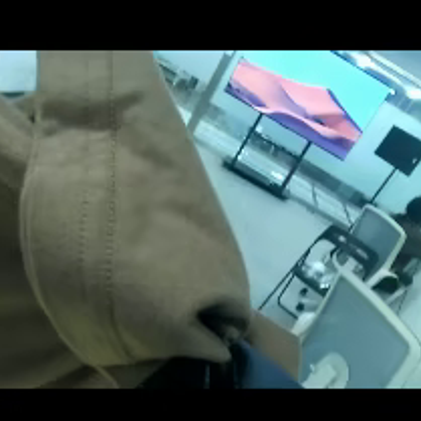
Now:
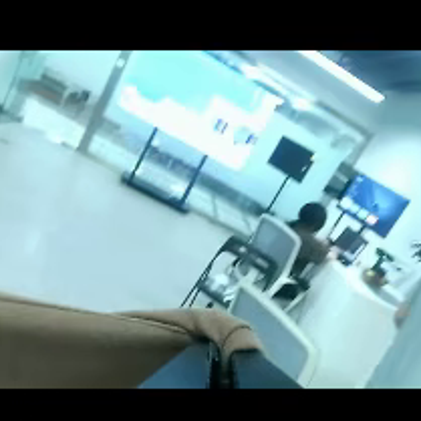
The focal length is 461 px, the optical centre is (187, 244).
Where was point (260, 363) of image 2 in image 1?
on the gripper
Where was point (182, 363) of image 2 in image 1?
on the gripper
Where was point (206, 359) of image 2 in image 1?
on the gripper
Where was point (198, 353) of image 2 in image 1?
on the gripper
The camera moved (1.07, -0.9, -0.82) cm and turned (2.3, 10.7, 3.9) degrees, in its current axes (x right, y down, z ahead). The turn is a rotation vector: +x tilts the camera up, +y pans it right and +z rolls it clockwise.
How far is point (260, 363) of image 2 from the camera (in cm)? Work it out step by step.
In image 1: it moves with the camera, so can't triangulate
Estimated depth: about 13.3 cm
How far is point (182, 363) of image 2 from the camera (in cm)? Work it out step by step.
In image 1: it moves with the camera, so can't triangulate
Estimated depth: about 13.1 cm
